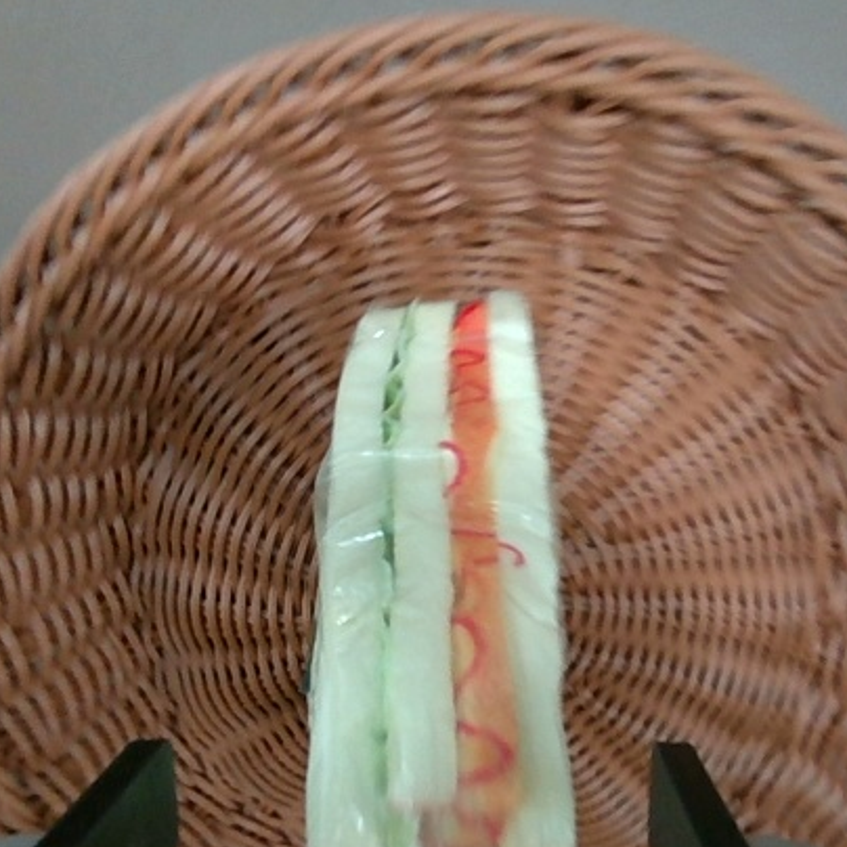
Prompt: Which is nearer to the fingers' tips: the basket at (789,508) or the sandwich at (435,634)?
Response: the sandwich

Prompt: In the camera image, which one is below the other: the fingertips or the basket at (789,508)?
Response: the fingertips

